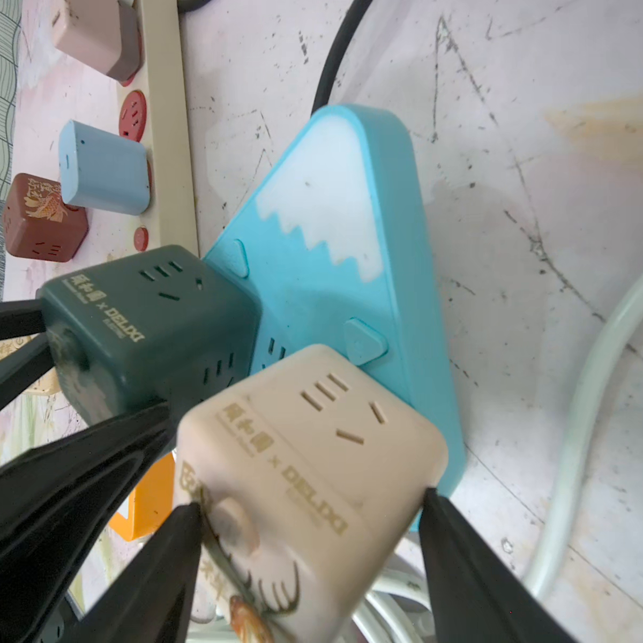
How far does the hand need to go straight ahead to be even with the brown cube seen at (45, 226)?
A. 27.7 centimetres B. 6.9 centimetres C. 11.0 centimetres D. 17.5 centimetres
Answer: A
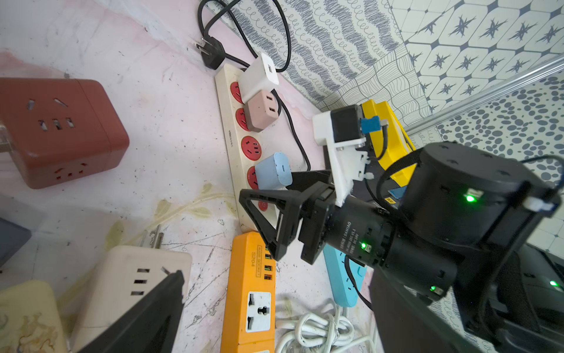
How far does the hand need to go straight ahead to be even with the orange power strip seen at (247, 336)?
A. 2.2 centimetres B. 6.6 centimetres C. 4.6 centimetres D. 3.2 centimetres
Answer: C
